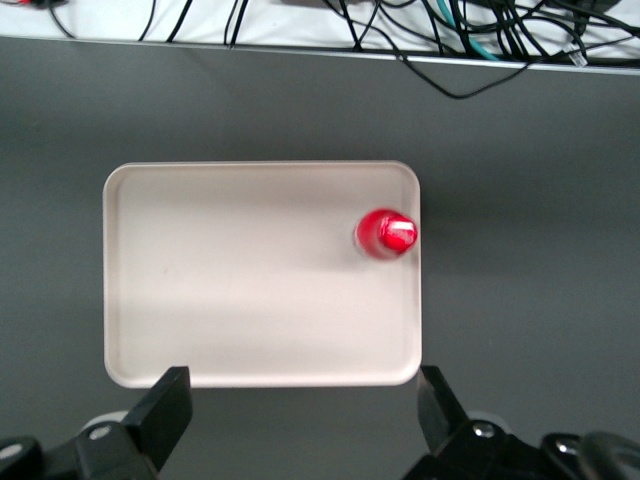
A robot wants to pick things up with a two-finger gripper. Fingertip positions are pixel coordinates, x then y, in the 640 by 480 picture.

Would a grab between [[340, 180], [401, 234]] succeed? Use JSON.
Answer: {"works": false, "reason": "finger_hits_object"}

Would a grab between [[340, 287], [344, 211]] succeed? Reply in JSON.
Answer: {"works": false, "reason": "misses"}

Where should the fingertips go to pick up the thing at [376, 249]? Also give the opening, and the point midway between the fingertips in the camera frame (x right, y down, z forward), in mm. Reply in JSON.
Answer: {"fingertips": [[378, 202], [394, 271]], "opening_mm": 62, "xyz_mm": [54, -3, 338]}

